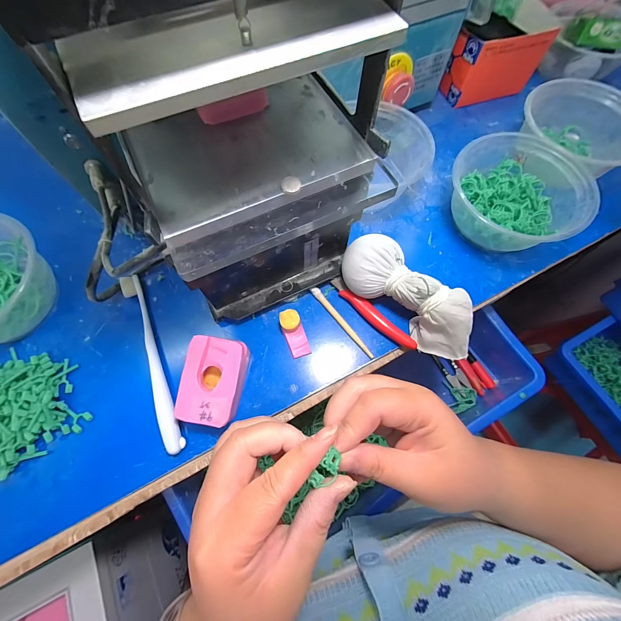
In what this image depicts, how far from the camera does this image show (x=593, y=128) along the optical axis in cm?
35.9

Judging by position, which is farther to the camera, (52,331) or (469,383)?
(469,383)

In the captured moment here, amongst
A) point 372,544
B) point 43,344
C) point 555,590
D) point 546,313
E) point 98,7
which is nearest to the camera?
point 98,7

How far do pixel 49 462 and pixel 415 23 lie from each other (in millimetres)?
551

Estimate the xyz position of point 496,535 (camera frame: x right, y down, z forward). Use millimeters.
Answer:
(129, 156, 199)

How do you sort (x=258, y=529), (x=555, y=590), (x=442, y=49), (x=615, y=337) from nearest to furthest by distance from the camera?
(x=258, y=529) < (x=555, y=590) < (x=442, y=49) < (x=615, y=337)

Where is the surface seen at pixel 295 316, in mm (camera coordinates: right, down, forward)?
(-15, 6, 282)

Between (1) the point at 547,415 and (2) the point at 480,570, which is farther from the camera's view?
(1) the point at 547,415

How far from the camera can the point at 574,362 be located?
478 millimetres

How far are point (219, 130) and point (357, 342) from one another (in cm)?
20.8

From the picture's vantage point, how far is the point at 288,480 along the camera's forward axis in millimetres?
141

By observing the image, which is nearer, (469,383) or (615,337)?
(469,383)

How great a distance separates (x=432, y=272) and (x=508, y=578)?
25.1cm

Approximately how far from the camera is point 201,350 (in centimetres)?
24.4

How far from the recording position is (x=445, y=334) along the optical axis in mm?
271

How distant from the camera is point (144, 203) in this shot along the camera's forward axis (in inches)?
5.83

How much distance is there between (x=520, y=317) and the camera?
900 millimetres

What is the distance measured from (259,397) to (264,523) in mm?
141

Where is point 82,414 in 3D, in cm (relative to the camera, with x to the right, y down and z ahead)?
(-20.9, 9.5, 26.3)

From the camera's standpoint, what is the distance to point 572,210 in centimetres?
29.4

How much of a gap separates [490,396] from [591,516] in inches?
8.18

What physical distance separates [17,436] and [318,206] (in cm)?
31.3

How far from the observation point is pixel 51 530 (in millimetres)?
234
